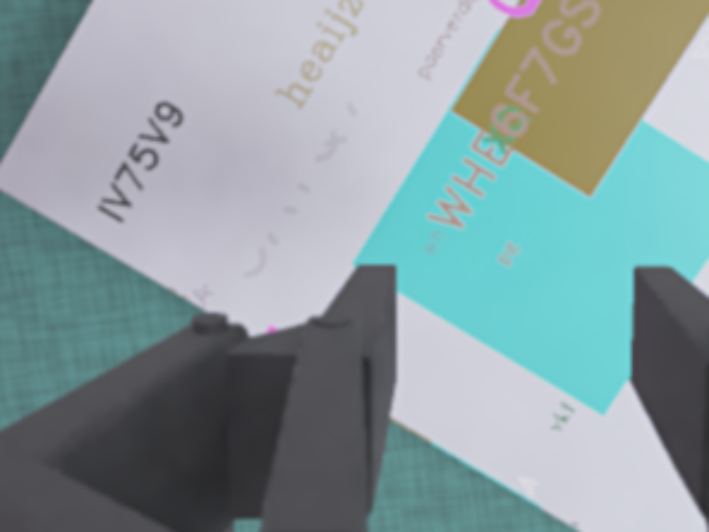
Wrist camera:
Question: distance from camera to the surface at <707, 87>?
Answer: 204 mm

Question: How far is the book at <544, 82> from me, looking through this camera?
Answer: 208 mm

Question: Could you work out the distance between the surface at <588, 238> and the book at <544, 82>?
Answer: 40 mm

